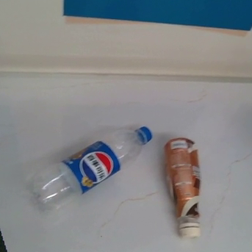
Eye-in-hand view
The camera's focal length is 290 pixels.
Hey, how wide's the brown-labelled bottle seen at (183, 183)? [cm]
5 cm

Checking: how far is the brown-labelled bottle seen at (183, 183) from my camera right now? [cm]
47 cm

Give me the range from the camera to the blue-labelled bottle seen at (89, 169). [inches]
17 in

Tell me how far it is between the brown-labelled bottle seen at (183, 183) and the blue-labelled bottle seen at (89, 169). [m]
0.15 m

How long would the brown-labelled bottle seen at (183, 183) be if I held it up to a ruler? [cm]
16 cm

